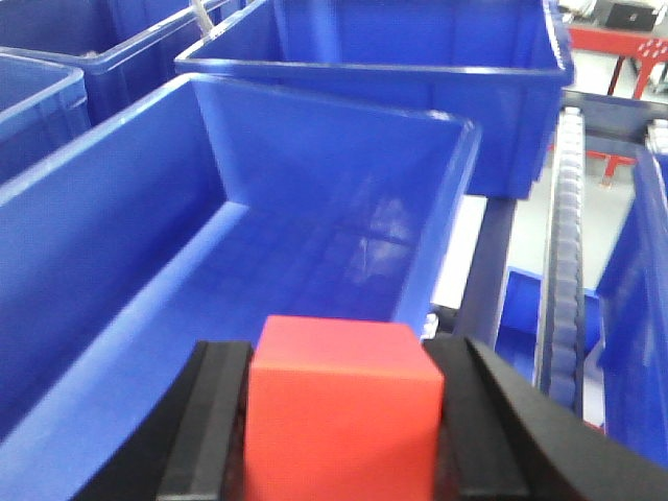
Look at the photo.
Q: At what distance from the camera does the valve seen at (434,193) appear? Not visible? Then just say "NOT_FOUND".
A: NOT_FOUND
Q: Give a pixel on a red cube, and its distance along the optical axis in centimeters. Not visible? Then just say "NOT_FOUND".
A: (343,412), 9.1 centimetres
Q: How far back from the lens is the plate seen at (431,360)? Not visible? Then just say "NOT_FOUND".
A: NOT_FOUND
